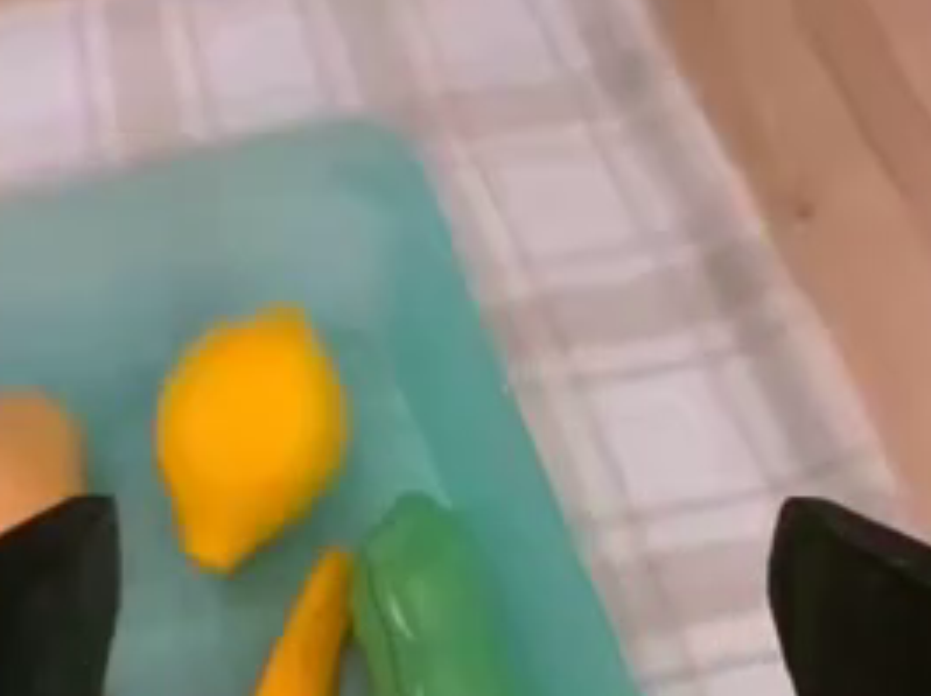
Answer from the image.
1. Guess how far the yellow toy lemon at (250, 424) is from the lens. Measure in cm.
24.8 centimeters
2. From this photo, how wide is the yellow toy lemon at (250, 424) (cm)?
4.3 centimeters
